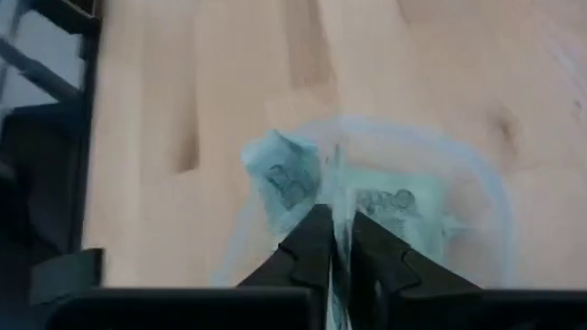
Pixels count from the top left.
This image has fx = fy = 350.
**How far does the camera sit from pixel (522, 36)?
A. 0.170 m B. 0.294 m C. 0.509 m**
A

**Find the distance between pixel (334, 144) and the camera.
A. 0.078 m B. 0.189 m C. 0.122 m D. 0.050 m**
B

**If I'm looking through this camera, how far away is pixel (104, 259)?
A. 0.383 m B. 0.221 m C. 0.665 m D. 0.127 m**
B

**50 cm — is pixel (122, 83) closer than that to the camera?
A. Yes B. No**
A

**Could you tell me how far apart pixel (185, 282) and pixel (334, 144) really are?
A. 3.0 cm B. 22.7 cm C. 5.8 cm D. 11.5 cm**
D

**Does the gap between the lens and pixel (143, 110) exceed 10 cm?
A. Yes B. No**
A

